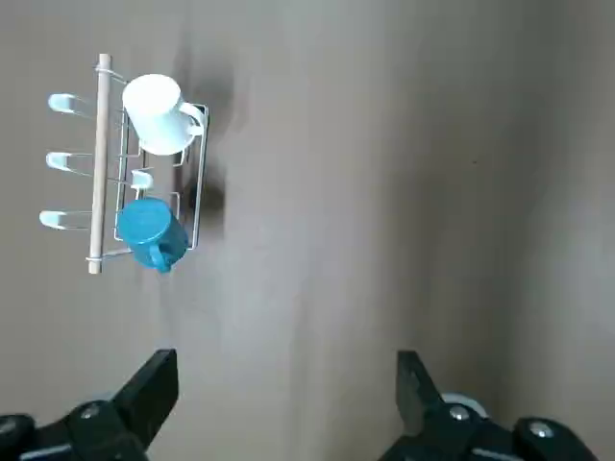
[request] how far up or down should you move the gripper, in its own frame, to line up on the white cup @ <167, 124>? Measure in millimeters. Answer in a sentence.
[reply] The gripper's vertical error to the white cup @ <167, 124>, expressed in its own frame, is 145 millimetres up.
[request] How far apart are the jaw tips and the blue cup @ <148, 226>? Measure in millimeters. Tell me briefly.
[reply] 350 millimetres in a straight line.
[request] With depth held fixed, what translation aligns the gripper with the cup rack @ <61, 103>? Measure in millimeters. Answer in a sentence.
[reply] 283 millimetres left and 168 millimetres up should do it.
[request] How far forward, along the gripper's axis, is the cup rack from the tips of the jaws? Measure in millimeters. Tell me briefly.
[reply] The cup rack: 289 millimetres.
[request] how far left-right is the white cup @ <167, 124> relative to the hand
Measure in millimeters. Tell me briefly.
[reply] 164 millimetres left, roughly.
